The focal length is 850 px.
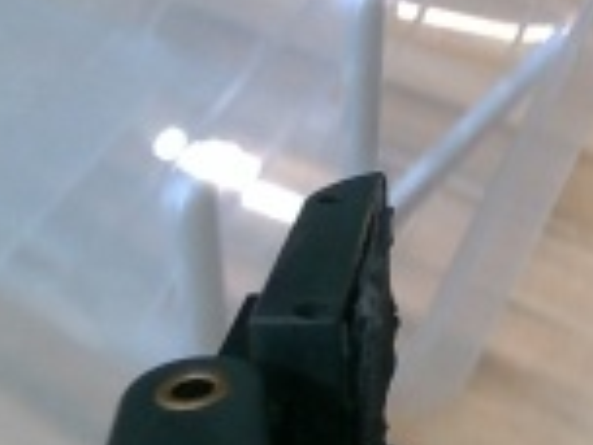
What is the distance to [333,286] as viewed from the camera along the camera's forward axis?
0.264 ft

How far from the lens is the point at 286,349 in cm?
7.7

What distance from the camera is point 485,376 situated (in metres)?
0.34

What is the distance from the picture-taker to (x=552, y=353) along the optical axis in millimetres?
331

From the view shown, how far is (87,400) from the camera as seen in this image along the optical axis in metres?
0.37

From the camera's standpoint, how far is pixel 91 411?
14.47 inches

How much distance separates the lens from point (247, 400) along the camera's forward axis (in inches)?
2.79

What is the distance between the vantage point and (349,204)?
9.8 cm
